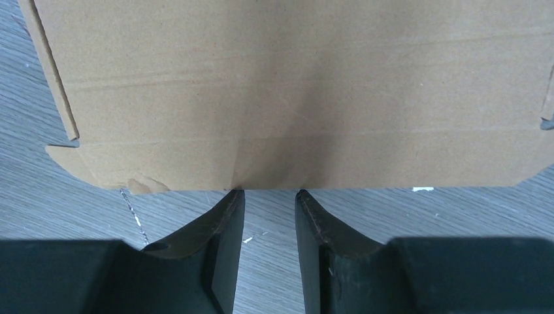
The scene depth at the surface at [504, 174] is 13.4 cm.
The scene depth at the surface at [193, 160] is 14.8 cm.
The scene depth at the surface at [290, 32] is 11.8 cm.
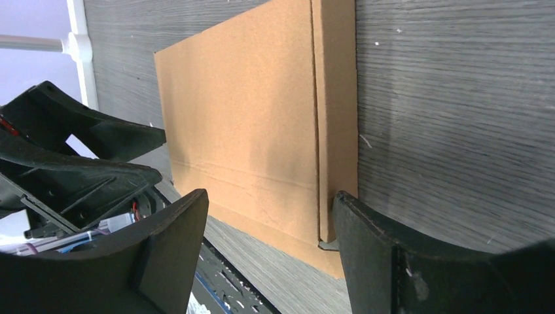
The scene depth at the surface at [72, 118] is 26.6 cm.
The scene depth at the surface at [523, 27] is 10.2 cm.
The scene depth at the surface at [356, 28] is 14.9 cm.
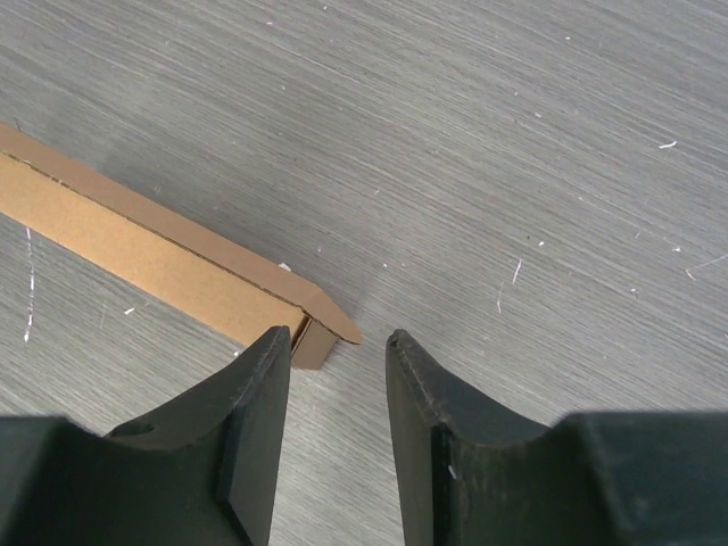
The scene depth at the surface at [158, 159] is 34.1 cm.
The scene depth at the surface at [413, 238] is 32.9 cm.
The scene depth at the surface at [547, 201] is 33.3 cm.
